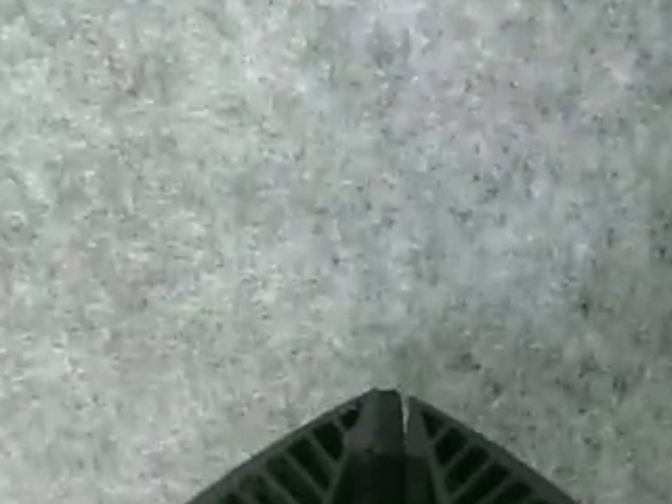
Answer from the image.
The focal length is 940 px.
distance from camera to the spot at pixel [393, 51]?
0.148 meters
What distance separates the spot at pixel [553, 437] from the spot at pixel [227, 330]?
0.051 meters
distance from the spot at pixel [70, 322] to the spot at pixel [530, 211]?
0.070 meters
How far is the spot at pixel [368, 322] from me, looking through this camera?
0.142 meters
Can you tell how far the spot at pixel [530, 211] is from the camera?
0.143 meters
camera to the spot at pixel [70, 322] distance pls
0.146 meters
